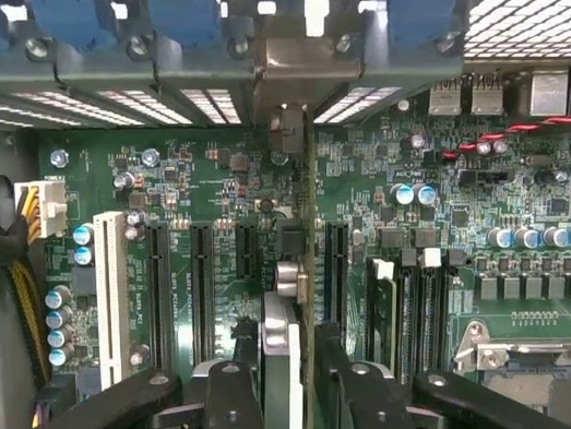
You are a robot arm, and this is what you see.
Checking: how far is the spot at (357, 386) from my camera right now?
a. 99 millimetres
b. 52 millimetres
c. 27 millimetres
a
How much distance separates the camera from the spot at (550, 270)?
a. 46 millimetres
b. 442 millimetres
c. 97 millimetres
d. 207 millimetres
d
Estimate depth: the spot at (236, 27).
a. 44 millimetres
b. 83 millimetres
b
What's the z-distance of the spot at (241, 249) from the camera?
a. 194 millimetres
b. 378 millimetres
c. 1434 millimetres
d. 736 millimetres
a
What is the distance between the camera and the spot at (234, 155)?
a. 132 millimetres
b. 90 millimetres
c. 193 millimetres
c
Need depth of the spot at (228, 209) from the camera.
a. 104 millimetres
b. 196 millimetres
b
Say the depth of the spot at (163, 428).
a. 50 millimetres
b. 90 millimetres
b
